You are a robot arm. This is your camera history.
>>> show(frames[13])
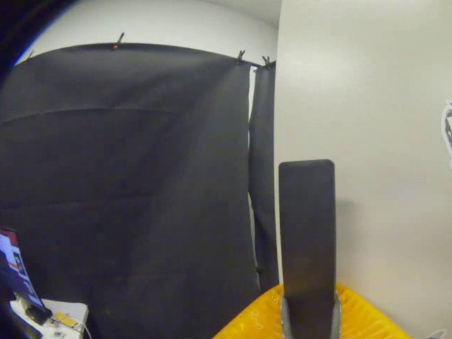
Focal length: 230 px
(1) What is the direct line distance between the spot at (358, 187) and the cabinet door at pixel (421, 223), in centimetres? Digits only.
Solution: 4
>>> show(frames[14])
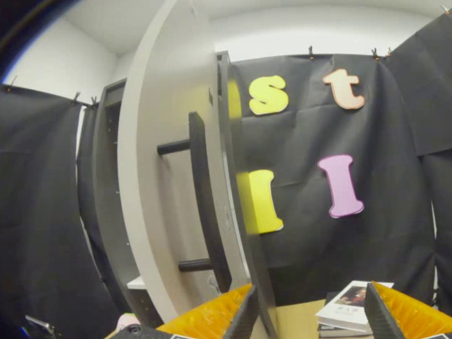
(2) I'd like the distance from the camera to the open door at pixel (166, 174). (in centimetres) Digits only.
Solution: 18
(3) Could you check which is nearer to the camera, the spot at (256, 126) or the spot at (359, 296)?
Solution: spot at (359, 296)
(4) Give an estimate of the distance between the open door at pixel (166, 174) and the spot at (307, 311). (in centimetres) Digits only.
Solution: 85
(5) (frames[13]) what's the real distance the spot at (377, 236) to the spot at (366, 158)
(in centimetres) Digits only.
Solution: 5
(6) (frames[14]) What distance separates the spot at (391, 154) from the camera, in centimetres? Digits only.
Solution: 77
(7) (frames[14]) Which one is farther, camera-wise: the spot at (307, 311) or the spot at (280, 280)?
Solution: spot at (280, 280)
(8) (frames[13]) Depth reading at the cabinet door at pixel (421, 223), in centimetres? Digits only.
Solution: 8
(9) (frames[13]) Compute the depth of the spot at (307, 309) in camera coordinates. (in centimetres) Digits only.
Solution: 10
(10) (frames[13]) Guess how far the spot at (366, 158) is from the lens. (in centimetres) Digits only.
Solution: 11
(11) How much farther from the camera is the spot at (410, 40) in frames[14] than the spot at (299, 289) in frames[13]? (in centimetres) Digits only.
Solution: 52
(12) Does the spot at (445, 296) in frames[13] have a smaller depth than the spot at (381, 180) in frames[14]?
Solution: yes
